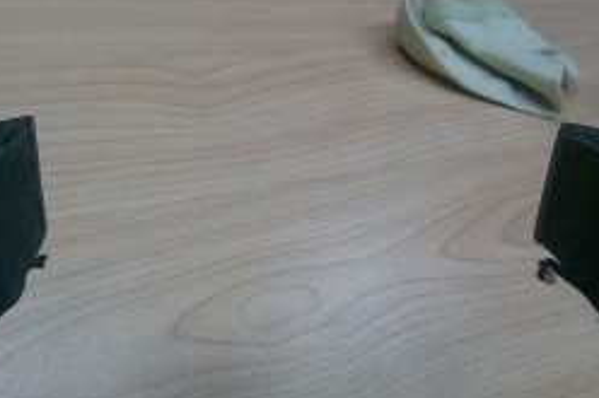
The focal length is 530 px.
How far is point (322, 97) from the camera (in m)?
0.247
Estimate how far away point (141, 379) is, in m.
0.130
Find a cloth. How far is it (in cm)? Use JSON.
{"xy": [467, 37], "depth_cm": 29.7}
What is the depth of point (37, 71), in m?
0.224
